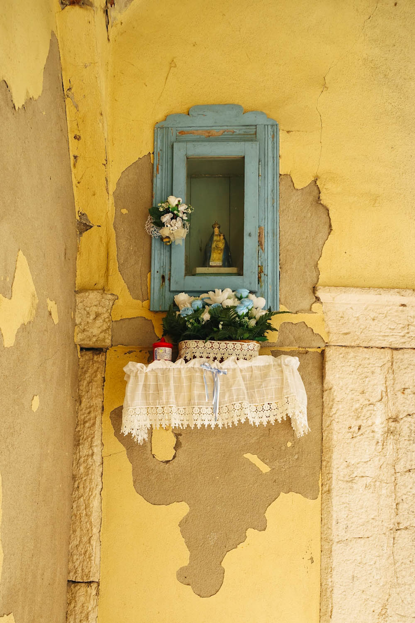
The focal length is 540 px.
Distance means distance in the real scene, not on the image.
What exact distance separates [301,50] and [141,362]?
190 cm

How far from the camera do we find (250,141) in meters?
2.87

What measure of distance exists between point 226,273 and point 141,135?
35.5 inches

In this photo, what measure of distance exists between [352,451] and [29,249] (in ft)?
5.76

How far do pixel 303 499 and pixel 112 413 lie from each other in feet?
3.38

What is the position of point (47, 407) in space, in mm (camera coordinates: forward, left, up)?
(2393, 706, -425)

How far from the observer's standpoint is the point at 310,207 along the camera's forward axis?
285 centimetres

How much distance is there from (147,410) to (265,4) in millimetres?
2298

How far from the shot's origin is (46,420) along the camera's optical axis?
2.38 metres

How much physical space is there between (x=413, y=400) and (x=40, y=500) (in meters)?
1.80

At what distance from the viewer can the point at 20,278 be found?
2145 millimetres

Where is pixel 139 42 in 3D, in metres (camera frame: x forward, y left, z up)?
(3.00, 0.38, 1.49)

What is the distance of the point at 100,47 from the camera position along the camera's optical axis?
9.04 feet

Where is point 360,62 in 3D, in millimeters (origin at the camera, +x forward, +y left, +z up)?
(2930, -831, 1350)

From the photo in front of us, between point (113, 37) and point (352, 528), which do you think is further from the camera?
point (113, 37)

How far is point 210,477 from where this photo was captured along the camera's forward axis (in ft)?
8.64

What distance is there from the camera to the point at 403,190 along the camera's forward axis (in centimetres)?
282

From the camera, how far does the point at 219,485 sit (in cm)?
262

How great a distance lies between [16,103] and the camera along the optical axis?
214 centimetres
